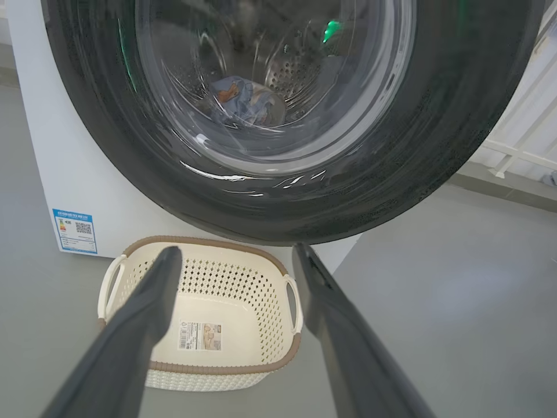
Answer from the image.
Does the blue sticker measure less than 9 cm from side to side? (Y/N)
Y
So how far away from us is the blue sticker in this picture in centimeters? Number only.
49.1
